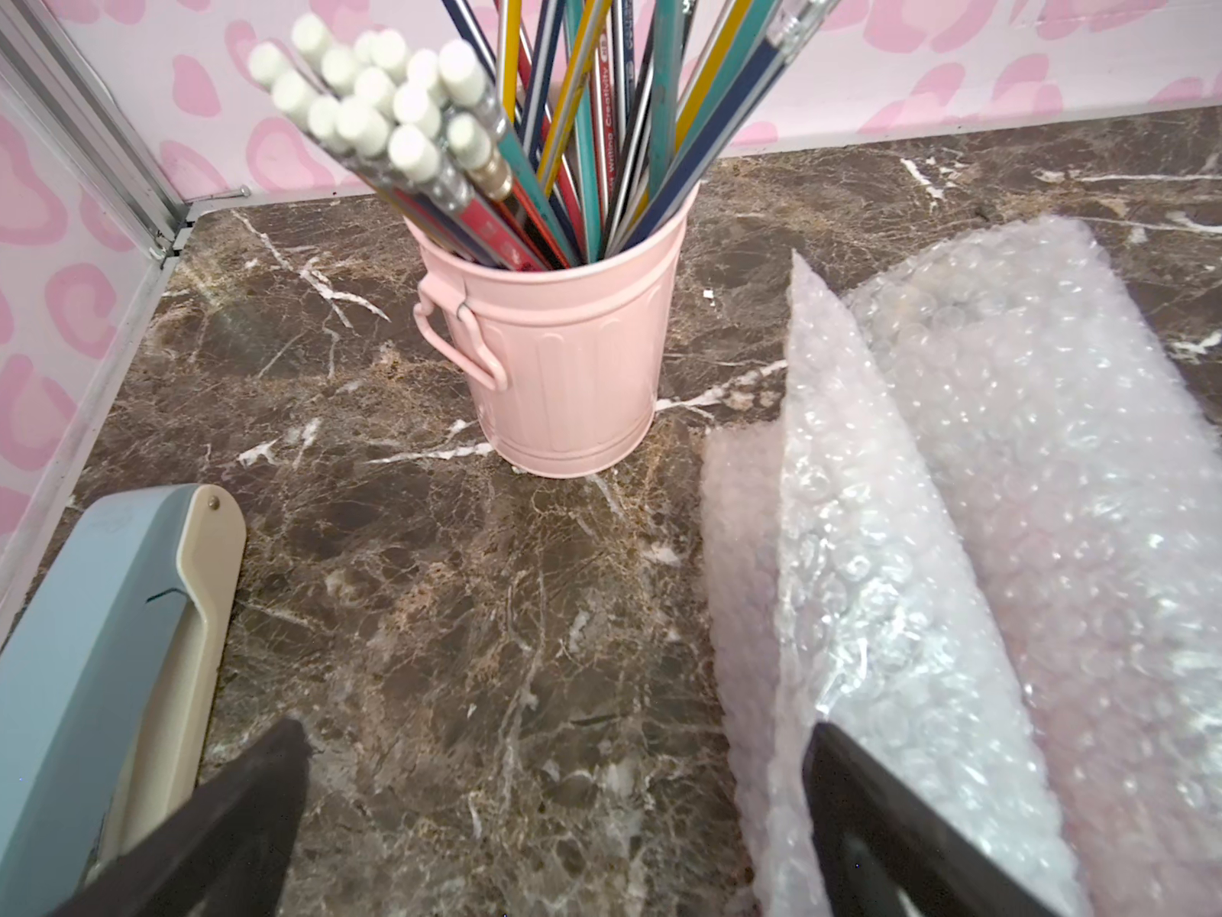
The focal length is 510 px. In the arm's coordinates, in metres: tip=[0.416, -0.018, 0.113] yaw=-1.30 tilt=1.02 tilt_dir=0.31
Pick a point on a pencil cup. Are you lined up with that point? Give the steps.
Pencil cup: at (574, 357)
Where the gripper would land if lowered straight down: (572, 770)
Offset right in the image ≈ 0.007 m
Offset up in the image ≈ 0.110 m
Image right, in the arm's axes = (cos(yaw), sin(yaw)) = (cos(-1.30), sin(-1.30)) = (0.267, -0.964)
Image up, in the arm's axes = (-sin(yaw), cos(yaw)) = (0.964, 0.267)
Move = offset right × image right + offset up × image up = 0.007 × (0.267, -0.964) + 0.110 × (0.964, 0.267) = (0.108, 0.023) m
Goal = tip + move = (0.416, -0.018) + (0.108, 0.023) = (0.524, 0.005) m
Distance to move = √(0.108² + 0.023²) = 0.110 m
Lined up (within 0.02 m)? 0.110 ≥ 0.02, so no
